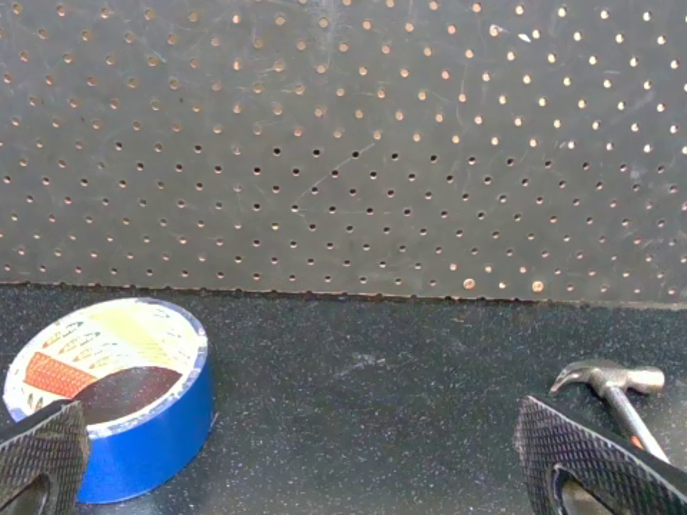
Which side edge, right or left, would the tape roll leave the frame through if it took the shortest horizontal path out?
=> Left.
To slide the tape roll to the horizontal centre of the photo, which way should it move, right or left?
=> Right.
